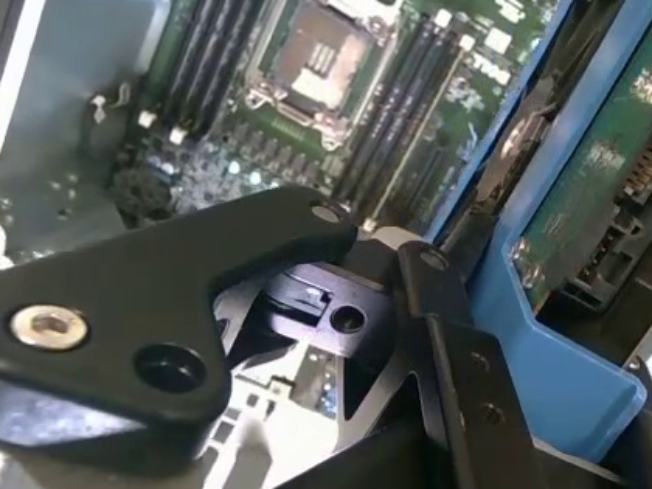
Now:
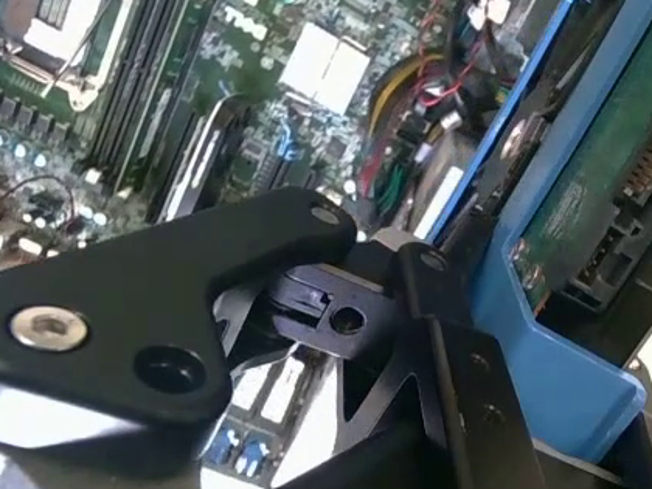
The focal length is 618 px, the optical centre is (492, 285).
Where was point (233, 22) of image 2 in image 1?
[480, 68]
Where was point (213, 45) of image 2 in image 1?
[459, 90]
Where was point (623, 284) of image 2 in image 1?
moved
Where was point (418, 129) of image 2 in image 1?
hidden
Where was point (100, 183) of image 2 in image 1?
hidden
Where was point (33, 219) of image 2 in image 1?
hidden
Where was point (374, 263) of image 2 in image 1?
on the gripper
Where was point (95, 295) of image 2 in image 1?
on the gripper
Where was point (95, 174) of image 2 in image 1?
hidden
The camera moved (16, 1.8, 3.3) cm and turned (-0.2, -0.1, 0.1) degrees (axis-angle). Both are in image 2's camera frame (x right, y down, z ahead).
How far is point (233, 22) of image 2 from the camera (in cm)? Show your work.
In image 1: (480, 68)
Lens distortion: small
Corrected for the turn = (480, 68) rotated by (0.2, 0.1, -0.1) degrees = (481, 66)
Disparity in x = 481 - 233 = 248 px
Pixels from centre = 481 - 492 = -11 px
Depth = (focal length × move right - pixels from centre × move ahead) / disparity = (618 × 16 - (-11) × 3.3) / 248 = (9888 - (-36.3)) / 248 = 9924.3 / 248 = 40.0 cm
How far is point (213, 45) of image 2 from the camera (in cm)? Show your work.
In image 1: (459, 90)
Lens distortion: small
Corrected for the turn = (459, 90) rotated by (0.2, 0.1, -0.1) degrees = (460, 88)
Disparity in x = 460 - 213 = 247 px
Pixels from centre = 460 - 492 = -32 px
Depth = (focal length × move right - pixels from centre × move ahead) / disparity = (618 × 16 - (-32) × 3.3) / 247 = (9888 - (-105.6)) / 247 = 9993.6 / 247 = 40.5 cm
